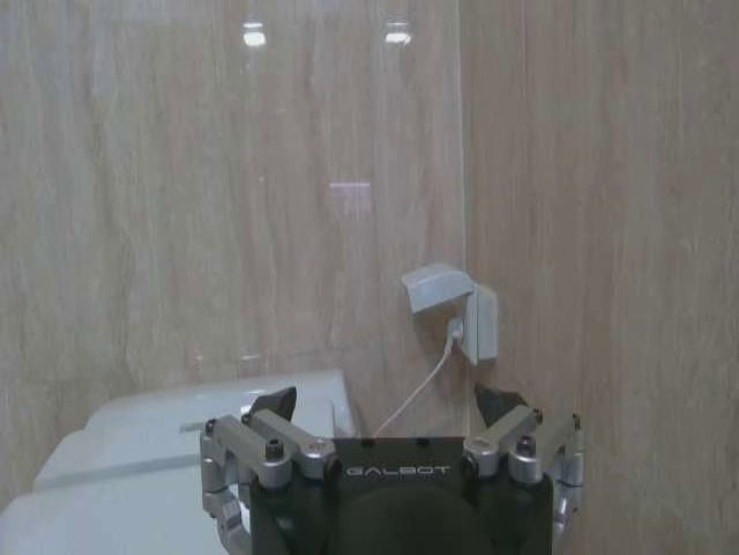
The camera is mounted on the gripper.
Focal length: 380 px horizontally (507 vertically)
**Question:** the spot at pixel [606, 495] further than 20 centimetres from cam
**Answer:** Yes

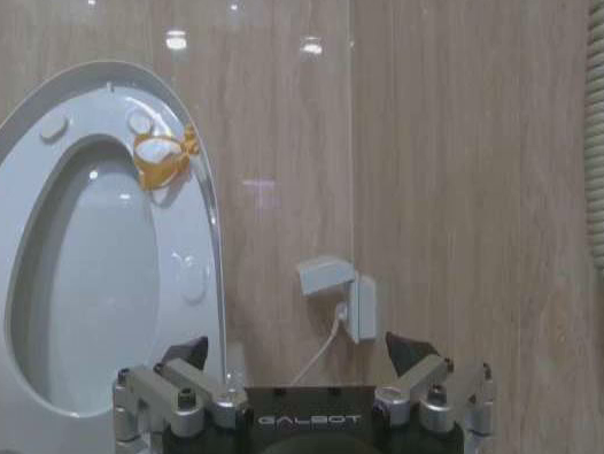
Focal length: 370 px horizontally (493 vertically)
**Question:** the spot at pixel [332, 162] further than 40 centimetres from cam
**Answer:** Yes

